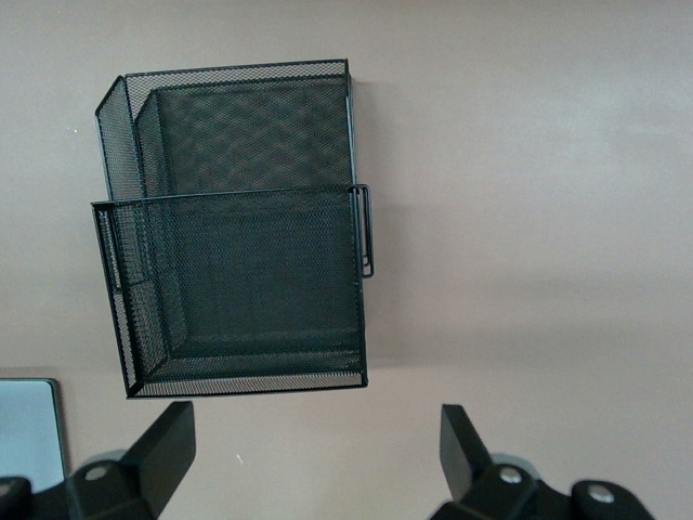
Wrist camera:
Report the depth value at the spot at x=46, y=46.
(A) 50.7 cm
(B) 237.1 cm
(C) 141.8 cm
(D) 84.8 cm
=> A
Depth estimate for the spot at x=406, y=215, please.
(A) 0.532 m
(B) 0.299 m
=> A
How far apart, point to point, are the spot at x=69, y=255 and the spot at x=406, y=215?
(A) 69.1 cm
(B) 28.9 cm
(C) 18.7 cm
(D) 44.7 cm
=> D
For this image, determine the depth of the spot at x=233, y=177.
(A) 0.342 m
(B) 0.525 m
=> B
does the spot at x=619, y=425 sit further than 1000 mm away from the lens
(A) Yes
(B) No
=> B
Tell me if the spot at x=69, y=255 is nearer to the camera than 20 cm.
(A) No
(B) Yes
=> A
